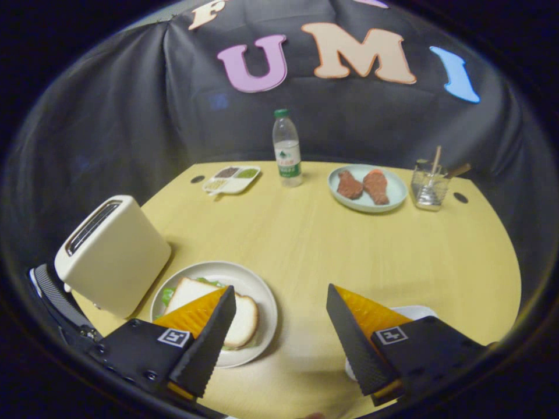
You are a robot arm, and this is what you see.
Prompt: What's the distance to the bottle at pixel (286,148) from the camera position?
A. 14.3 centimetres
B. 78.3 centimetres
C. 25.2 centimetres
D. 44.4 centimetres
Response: D.

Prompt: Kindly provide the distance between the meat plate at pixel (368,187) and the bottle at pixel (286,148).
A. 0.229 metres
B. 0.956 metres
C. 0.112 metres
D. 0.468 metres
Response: A.

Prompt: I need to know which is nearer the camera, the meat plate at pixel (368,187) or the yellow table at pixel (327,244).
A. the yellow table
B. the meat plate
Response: A.

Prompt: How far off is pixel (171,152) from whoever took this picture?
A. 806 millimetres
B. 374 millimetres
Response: A.

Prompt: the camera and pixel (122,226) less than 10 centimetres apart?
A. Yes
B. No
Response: B.

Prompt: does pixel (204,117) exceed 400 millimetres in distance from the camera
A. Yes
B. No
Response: A.

